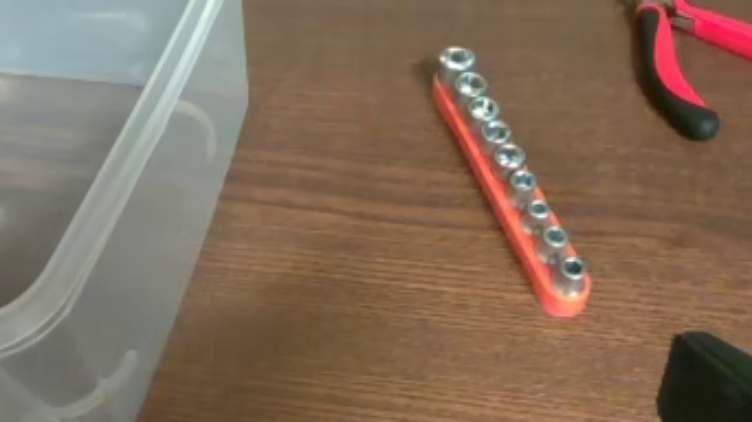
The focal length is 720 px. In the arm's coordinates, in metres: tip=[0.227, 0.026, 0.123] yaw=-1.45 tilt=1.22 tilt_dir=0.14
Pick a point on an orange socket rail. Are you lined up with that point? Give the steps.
Orange socket rail: at (566, 306)
Going straight down, the gripper lands: below the image
Error right in the image ≈ 0.078 m
Error up in the image ≈ 0.080 m
Image right, in the arm's axes = (cos(yaw), sin(yaw)) = (cos(-1.45), sin(-1.45)) = (0.121, -0.993)
Image up, in the arm's axes = (-sin(yaw), cos(yaw)) = (0.993, 0.121)
Move = error right × image right + error up × image up = 0.078 × (0.121, -0.993) + 0.080 × (0.993, 0.121) = (0.089, -0.068) m
Target = tip + move = (0.227, 0.026) + (0.089, -0.068) = (0.316, -0.042) m
Distance to move = √(0.089² + (-0.068)²) = 0.112 m
Lined up (within 0.02 m)? 0.112 ≥ 0.02, so no
